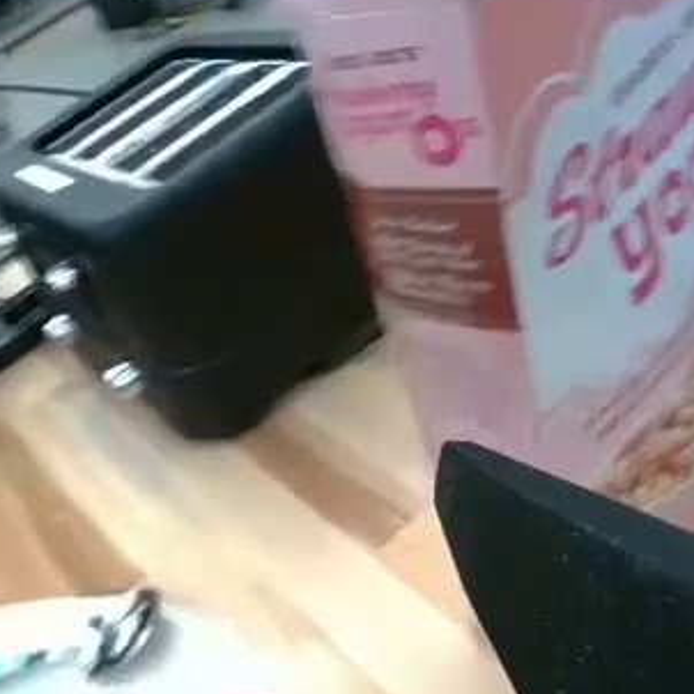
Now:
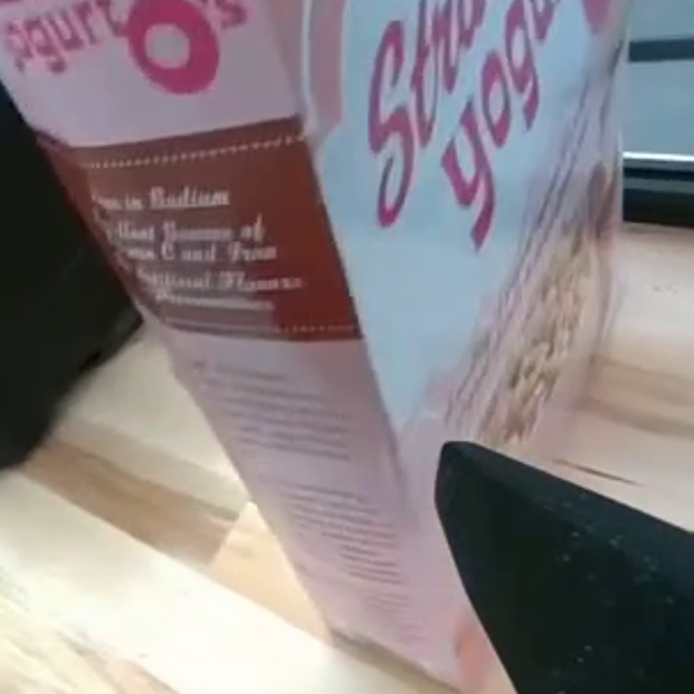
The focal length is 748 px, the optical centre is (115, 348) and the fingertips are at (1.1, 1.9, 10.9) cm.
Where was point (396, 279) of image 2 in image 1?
[557, 305]
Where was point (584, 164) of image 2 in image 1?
out of view
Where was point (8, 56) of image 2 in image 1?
[343, 129]
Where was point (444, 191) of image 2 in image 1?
[610, 255]
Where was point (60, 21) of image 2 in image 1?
[376, 120]
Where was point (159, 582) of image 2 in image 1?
[333, 554]
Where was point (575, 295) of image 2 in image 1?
out of view
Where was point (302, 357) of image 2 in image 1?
[481, 340]
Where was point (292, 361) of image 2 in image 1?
[474, 342]
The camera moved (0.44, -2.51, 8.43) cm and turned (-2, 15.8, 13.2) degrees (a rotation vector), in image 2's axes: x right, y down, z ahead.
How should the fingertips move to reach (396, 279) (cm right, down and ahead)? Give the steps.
Match in image 1: (557, 305)
Lens distortion: small
Without the rotation = (557, 305) rotated by (2, -15.8, -13.2) degrees = (294, 217)
Disparity in x = 294 - 396 = -102 px
Pixels from centre = 294 - 115 = 179 px
Depth = (focal length * move right - pixels from centre * move ahead) / disparity = (748 * 0.44 - 179 * 8.43) / (-102) = (329.12 - 1508.97) / (-102) = -1179.85 / (-102) = 11.6 cm
Right of the camera = (x - centre x) * depth / focal length = (396 - 115) * 11.6 / 748 = 4.4 cm
Down from the camera = (y - centre y) * depth / focal length = (279 - 348) * 11.6 / 748 = -1.1 cm
From the fingertips = (right, down, depth) - fingertips = (4.4, -1.1, 11.6) - (1.1, 1.9, 10.9) = (3.3, -3.0, 0.7) cm
Between the fingers? no
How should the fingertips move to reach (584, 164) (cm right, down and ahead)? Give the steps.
Match in image 1: out of view, so can't triangulate
Depth by eye: about 20.1 cm
Right of the camera: about 12.8 cm
Down from the camera: about -5.0 cm
From the fingertips = (right, down, depth) - fingertips = (12.8, -5.0, 20.1) - (1.1, 1.9, 10.9) = (11.7, -6.9, 9.2) cm
Between the fingers? no
